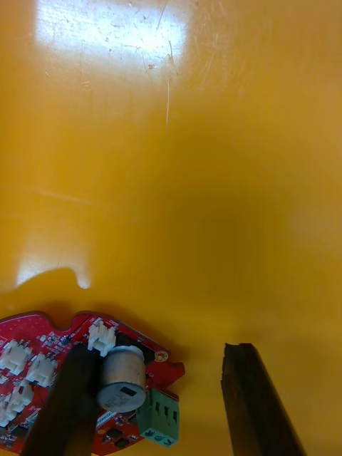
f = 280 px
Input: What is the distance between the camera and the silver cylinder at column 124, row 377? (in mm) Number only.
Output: 87
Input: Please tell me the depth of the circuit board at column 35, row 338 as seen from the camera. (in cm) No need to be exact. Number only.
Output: 10
